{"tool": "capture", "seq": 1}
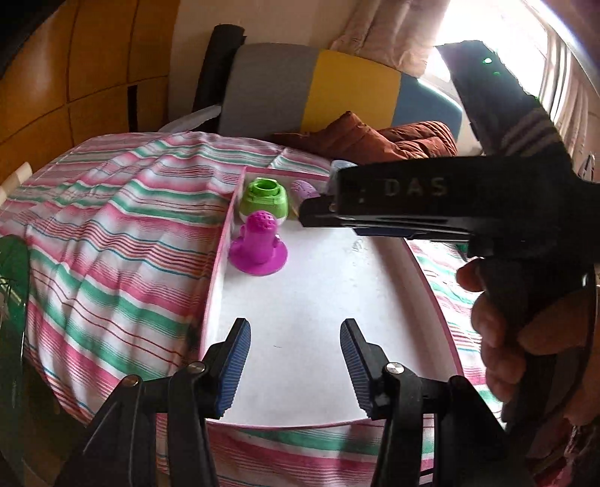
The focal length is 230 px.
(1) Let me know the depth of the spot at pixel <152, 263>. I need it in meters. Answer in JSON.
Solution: {"answer_m": 0.193}
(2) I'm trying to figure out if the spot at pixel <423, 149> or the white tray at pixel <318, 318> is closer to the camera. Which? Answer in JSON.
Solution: {"answer": "white tray at pixel <318, 318>"}
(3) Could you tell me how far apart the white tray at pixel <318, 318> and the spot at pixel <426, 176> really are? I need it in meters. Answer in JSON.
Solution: {"answer_m": 0.145}
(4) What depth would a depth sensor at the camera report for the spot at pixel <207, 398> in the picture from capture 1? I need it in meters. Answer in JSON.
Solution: {"answer_m": 0.065}
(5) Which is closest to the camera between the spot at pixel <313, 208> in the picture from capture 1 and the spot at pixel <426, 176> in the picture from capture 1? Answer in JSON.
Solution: {"answer": "spot at pixel <426, 176> in the picture from capture 1"}
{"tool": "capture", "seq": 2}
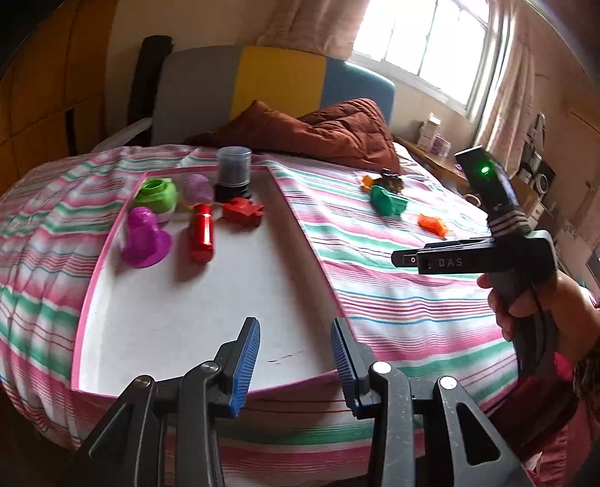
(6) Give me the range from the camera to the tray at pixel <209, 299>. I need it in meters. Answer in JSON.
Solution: {"answer_m": 0.177}
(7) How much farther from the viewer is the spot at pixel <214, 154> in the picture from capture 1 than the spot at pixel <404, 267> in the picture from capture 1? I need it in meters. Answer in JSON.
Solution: {"answer_m": 0.162}
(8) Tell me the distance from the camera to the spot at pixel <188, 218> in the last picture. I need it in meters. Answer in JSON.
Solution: {"answer_m": 0.246}
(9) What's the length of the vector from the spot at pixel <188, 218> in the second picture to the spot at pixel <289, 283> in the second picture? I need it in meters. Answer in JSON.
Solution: {"answer_m": 0.143}
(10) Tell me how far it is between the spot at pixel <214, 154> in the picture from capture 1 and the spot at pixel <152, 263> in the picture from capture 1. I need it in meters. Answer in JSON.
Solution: {"answer_m": 0.288}
